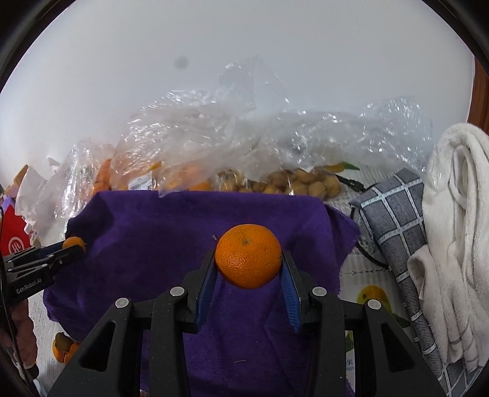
How broad is the largest orange at (248,251) (cm)?

3.7 centimeters

Distance, the largest orange at (248,251) to the grey checked cloth at (389,208) (cm)?

16.0 centimeters

